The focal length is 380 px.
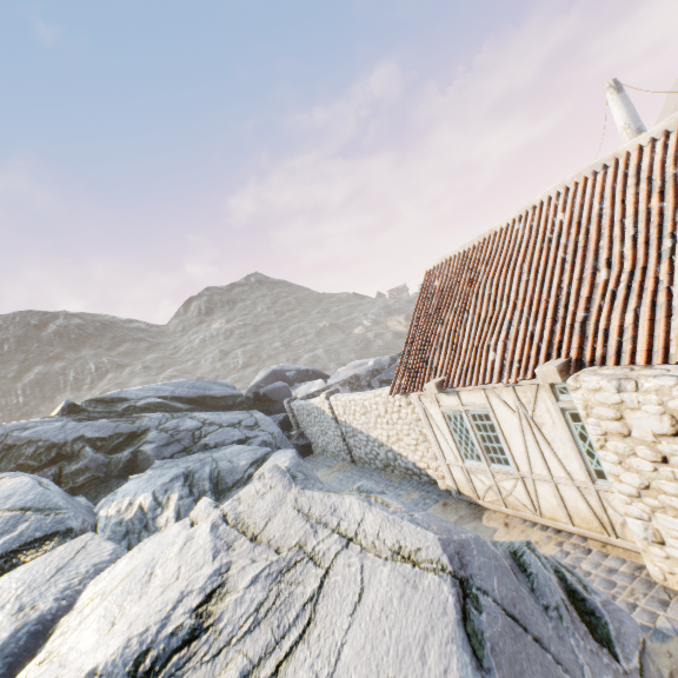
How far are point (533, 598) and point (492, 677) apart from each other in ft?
2.94

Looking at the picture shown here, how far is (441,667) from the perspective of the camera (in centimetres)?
216

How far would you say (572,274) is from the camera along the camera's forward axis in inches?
263

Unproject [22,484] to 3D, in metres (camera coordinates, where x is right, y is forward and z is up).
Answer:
(-8.07, 9.26, -3.72)

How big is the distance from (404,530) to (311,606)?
0.95 m

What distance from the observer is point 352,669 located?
2.41 metres

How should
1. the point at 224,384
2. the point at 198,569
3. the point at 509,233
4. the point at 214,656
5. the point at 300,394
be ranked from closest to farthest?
the point at 214,656, the point at 198,569, the point at 509,233, the point at 224,384, the point at 300,394

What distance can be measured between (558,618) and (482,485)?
644cm

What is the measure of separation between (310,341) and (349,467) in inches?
2448

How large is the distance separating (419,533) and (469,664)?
1004 millimetres

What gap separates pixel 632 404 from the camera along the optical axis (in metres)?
4.68

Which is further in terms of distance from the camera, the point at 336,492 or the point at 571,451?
the point at 571,451

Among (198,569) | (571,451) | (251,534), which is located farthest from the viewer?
(571,451)

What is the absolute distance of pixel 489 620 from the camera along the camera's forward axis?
2380mm

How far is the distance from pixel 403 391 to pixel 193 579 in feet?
23.6

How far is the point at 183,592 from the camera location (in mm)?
3375

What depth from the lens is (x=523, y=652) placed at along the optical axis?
228cm

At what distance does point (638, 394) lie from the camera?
4.58 meters

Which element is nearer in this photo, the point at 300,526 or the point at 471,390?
the point at 300,526

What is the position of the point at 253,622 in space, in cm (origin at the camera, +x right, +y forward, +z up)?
(-69, 296, -227)

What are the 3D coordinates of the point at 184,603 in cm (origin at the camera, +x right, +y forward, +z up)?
(-137, 324, -233)

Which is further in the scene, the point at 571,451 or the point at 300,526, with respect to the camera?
the point at 571,451

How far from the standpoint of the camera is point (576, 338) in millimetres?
5965
